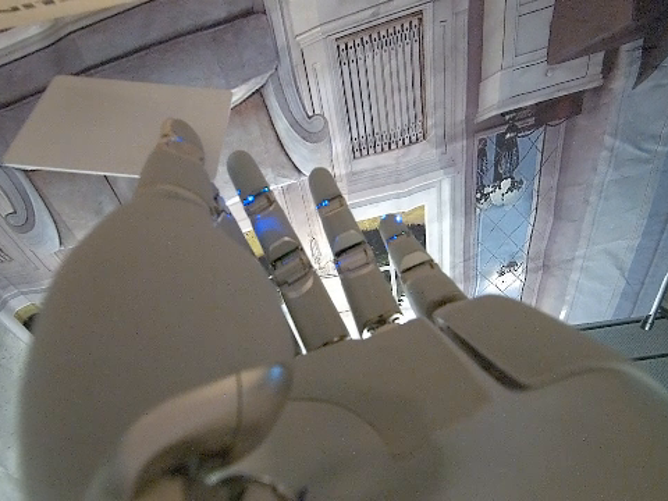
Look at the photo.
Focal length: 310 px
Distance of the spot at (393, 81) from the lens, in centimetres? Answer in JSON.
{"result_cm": 55.9}
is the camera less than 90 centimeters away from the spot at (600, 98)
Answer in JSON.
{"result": true}
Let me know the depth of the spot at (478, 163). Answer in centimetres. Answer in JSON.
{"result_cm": 65.0}
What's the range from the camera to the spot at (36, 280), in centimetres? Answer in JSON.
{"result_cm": 64.0}
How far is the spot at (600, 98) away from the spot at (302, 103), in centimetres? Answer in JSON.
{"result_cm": 52.4}
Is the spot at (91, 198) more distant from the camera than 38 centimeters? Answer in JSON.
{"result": true}
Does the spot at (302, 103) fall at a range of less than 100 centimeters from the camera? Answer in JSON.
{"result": true}
